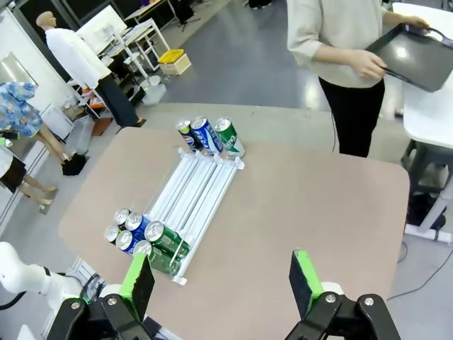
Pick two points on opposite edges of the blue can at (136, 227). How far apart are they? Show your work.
Real span ~ 4.9 cm
Edges: (132, 233), (145, 217)
Span in the image = sqrt((145 - 132)**2 + (233 - 217)**2) = 21 px
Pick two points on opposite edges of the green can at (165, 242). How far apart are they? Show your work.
Real span ~ 5.0 cm
Edges: (161, 249), (173, 231)
Span in the image = sqrt((173 - 161)**2 + (249 - 231)**2) = 22 px
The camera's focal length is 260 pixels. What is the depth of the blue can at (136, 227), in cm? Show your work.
Distance = focal length * real span / span in the image = 260 * 4.9 / 21 = 60.7 cm
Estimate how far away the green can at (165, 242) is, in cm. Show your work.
Distance = focal length * real span / span in the image = 260 * 5.0 / 22 = 59.1 cm
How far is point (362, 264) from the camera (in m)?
0.482
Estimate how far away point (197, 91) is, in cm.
275.8
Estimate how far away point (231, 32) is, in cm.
344.7
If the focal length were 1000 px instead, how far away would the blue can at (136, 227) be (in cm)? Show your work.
Distance = focal length * real span / span in the image = 1000 * 4.9 / 21 = 233.3 cm
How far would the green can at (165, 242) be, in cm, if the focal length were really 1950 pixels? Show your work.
Distance = focal length * real span / span in the image = 1950 * 5.0 / 22 = 443.2 cm
